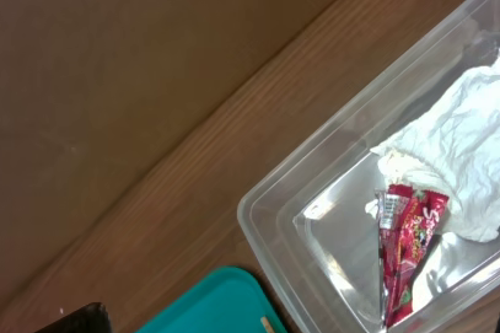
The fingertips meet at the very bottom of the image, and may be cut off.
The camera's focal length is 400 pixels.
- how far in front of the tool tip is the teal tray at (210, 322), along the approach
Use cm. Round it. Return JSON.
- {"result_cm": 30}
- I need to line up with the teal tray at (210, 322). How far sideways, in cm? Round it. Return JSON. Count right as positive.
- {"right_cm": -11}
